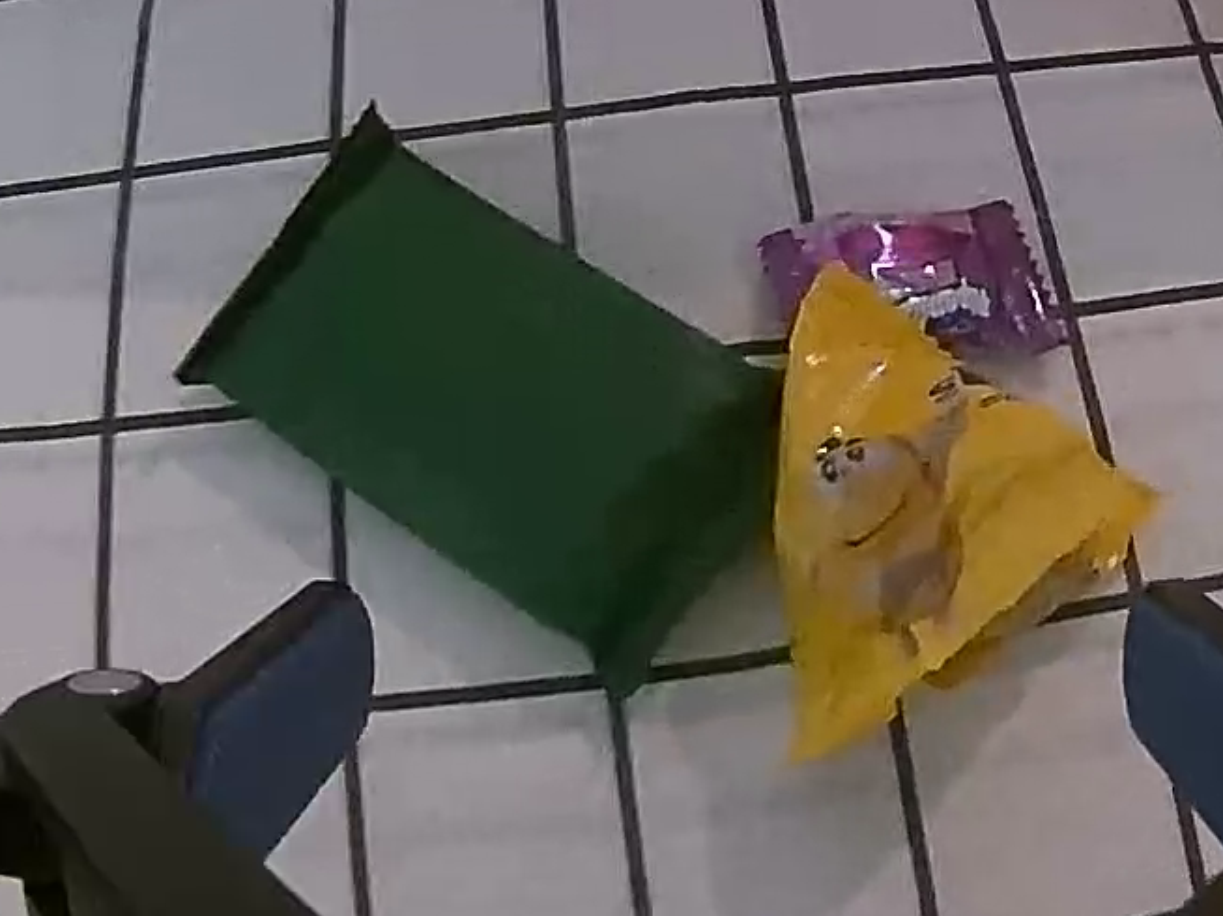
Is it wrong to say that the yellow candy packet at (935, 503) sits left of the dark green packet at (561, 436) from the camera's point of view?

yes

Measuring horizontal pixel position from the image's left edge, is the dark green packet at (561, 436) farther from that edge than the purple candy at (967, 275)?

no

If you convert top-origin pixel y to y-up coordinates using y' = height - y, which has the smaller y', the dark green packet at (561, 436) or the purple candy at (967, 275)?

the dark green packet

